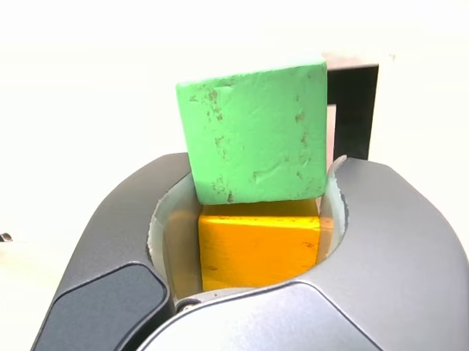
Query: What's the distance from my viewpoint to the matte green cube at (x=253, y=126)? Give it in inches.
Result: That's 3.5 inches.
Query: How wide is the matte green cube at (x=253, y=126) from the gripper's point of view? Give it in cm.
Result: Somewhere near 3.7 centimetres.
